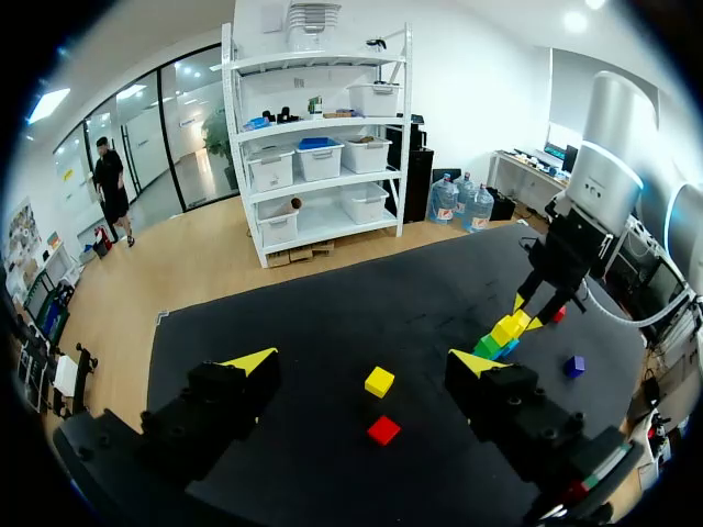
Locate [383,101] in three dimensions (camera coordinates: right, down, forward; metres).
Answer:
(0.139, -1.056, 1.182)

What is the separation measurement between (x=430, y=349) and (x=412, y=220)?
6.173ft

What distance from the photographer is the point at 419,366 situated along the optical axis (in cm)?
33.4

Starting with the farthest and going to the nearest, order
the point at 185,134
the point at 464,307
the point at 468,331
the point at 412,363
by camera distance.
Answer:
the point at 185,134, the point at 464,307, the point at 468,331, the point at 412,363

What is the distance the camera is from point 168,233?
212.0 centimetres

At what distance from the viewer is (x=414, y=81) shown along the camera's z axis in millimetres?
1502

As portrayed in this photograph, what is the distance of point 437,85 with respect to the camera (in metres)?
1.553

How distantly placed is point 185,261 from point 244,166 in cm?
115.6

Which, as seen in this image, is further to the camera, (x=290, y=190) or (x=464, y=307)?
(x=290, y=190)

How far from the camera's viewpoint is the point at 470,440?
23.0cm

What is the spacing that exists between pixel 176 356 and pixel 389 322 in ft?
1.377

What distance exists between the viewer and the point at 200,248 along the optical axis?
1.864m

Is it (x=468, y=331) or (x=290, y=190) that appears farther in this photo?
(x=290, y=190)

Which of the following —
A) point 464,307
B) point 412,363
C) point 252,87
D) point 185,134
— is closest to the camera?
point 412,363

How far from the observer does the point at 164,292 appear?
1.413 m

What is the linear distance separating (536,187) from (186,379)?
12.059 feet

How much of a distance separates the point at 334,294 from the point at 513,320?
1.069 feet

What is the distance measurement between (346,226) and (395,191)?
20.49 inches

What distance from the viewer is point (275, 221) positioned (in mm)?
1471

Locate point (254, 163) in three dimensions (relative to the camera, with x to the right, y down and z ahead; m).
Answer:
(-0.641, -0.628, 1.170)

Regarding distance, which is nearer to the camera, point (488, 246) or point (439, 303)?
point (439, 303)

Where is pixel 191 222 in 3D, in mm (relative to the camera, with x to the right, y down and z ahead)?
(-2135, -578, 2288)

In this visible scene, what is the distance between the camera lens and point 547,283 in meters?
0.468
